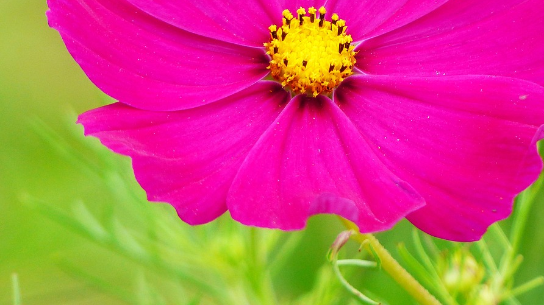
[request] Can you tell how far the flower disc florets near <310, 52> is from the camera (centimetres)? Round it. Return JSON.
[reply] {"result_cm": 18}
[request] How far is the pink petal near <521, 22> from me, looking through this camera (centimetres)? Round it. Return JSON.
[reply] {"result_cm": 17}
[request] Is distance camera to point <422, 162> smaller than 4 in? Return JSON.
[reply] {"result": false}
